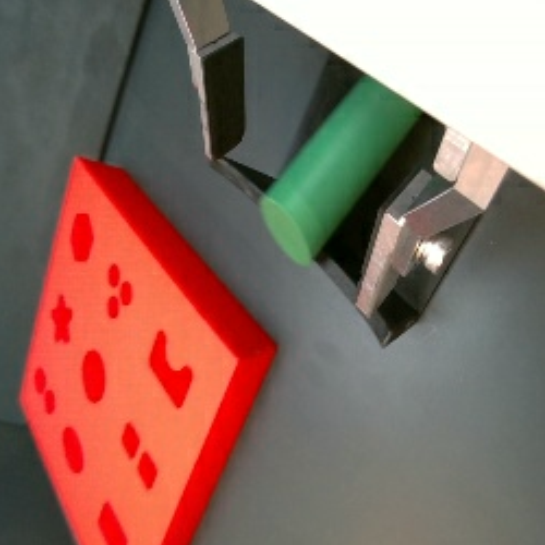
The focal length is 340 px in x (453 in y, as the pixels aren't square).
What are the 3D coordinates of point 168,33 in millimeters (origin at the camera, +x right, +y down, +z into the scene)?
(-98, -169, 321)

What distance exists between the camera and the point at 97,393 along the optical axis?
1.027 feet

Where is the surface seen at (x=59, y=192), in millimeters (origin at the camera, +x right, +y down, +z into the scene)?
(-237, -66, 374)

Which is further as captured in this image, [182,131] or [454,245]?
[182,131]

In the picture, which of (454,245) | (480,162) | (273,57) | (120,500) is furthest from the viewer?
(120,500)

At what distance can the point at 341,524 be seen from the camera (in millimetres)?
231

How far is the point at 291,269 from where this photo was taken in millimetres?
251

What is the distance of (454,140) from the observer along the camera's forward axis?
3.68 inches

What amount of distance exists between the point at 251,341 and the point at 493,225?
0.513ft

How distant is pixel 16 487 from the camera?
420 millimetres

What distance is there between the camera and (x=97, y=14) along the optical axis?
1.063 ft

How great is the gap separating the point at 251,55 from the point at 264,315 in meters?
0.154

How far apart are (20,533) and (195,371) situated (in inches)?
13.49

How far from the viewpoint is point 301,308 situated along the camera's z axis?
0.810 feet

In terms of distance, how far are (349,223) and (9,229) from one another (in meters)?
0.381

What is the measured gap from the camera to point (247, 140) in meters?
0.272

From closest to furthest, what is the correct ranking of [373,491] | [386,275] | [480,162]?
[480,162], [386,275], [373,491]

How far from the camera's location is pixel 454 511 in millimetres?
194

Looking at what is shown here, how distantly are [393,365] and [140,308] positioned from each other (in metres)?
0.187

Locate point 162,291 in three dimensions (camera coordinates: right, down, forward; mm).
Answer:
(-82, 10, 252)

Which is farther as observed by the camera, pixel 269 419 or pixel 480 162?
pixel 269 419

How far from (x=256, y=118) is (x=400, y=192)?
0.181m
